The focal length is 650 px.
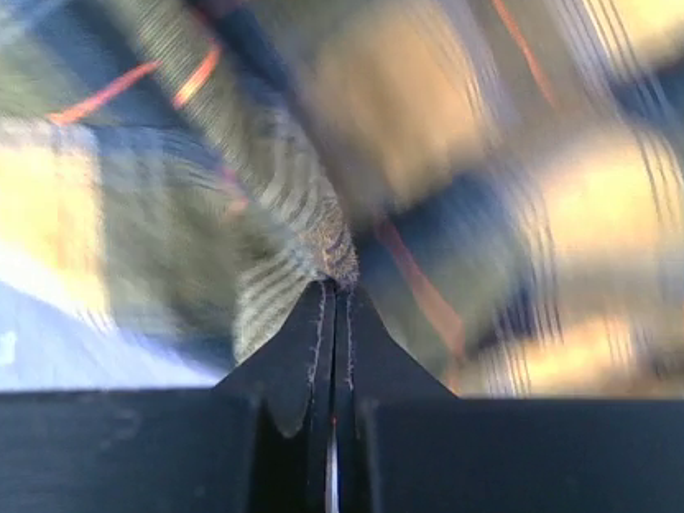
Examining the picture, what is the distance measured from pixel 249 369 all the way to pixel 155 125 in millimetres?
155

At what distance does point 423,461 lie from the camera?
0.109 ft

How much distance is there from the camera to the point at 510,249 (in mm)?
241

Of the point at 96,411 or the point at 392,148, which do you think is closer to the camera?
the point at 96,411

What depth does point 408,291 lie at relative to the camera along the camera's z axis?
0.834 feet

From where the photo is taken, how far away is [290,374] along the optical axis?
0.09 meters

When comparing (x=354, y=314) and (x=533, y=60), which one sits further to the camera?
(x=533, y=60)

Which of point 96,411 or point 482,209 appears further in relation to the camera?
point 482,209

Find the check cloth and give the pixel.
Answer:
(314, 222)

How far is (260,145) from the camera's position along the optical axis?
22.4 centimetres

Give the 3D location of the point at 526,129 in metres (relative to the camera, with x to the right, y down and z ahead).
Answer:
(0.066, -0.046, 0.228)

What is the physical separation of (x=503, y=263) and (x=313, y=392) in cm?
17.3

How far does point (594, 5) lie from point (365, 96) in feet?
0.27

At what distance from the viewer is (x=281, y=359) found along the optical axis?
3.87 inches

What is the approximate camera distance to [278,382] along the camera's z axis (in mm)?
89

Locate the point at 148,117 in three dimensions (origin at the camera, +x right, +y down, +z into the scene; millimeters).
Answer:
(-68, -49, 226)

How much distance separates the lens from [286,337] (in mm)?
108

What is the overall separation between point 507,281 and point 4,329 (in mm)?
211
